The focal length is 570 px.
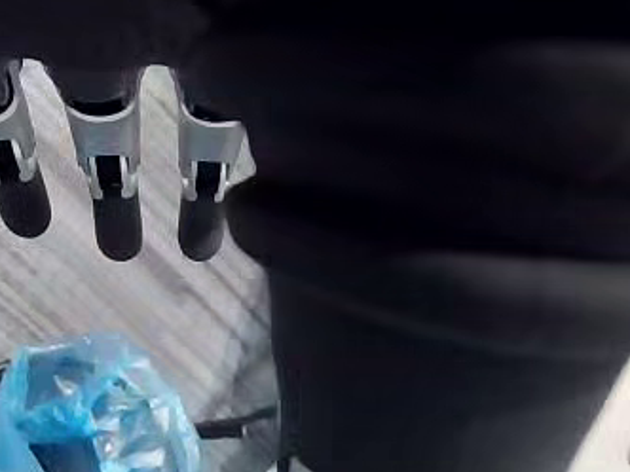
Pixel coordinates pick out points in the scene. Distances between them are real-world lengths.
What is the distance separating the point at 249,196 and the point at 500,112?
0.090ft

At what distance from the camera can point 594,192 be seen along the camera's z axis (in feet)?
0.189

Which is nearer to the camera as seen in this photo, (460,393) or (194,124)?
(460,393)

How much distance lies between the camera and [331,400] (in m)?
0.065

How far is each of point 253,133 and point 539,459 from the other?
50mm

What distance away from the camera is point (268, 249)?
6.5cm

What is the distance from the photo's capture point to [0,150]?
138 mm

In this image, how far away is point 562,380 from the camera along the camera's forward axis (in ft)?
0.208

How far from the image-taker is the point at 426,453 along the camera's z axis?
64 mm

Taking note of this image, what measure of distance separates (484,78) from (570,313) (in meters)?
0.023

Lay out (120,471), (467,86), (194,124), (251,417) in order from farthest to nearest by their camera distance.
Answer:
(251,417), (120,471), (194,124), (467,86)

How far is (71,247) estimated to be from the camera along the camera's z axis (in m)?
0.677

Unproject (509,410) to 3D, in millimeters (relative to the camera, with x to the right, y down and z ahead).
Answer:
(20, 19, 63)

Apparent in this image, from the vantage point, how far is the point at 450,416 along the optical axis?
0.062m

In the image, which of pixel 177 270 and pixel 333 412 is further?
pixel 177 270

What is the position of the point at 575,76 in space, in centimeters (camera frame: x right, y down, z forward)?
(2.1, -1.3, 5.4)

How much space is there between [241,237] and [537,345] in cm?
3.4

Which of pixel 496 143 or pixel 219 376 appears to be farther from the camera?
pixel 219 376

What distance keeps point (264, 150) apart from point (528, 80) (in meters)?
0.027

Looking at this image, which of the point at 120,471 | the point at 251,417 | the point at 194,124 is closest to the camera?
the point at 194,124

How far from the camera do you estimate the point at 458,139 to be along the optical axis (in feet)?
0.186

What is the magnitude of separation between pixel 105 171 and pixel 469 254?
0.419 ft

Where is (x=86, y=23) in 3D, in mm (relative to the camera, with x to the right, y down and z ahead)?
(-30, -28, 77)
